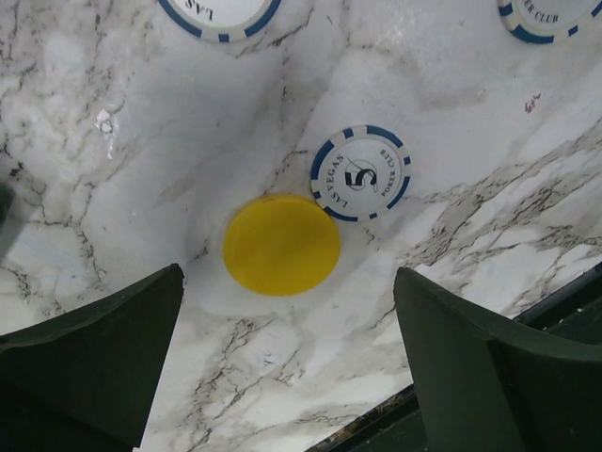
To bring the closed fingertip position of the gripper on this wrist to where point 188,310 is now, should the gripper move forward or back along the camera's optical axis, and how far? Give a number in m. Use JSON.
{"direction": "forward", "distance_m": 0.025}

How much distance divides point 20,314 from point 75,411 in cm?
11.5

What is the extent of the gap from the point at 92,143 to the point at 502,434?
14.5cm

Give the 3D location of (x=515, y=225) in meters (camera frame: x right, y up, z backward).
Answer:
(0.099, 0.002, -0.171)

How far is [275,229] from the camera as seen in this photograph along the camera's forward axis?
0.497ft

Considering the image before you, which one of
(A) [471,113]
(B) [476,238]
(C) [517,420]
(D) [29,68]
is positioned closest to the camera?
(C) [517,420]

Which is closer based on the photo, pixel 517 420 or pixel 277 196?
pixel 517 420

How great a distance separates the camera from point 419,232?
16.6 centimetres

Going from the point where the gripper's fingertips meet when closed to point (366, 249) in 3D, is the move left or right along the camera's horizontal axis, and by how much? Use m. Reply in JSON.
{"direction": "right", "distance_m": 0.035}

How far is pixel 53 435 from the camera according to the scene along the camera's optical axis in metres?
0.074

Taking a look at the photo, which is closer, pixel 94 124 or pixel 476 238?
pixel 94 124

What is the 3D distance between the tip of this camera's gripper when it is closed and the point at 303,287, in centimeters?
2.2

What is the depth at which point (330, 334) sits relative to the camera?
7.71 inches

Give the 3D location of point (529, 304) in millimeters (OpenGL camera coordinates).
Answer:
(125, -41, -202)

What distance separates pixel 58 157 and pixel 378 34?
11.9 centimetres

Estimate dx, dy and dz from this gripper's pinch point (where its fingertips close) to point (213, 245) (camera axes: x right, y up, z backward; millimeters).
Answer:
(-32, 12, -8)

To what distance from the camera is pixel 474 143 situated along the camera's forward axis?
0.146 metres

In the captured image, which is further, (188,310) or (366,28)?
(188,310)

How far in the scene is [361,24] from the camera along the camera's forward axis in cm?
11.8

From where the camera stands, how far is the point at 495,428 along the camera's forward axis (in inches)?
2.84

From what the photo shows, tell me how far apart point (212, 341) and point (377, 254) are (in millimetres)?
94

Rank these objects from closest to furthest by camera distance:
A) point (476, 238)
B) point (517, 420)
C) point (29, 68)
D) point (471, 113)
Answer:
point (517, 420)
point (29, 68)
point (471, 113)
point (476, 238)

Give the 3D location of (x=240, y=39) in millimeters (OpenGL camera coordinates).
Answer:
(-20, 61, -117)

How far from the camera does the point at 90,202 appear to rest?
14.0 centimetres

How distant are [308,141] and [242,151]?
25mm

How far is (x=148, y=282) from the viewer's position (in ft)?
0.397

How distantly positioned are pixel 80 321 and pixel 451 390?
0.093 m
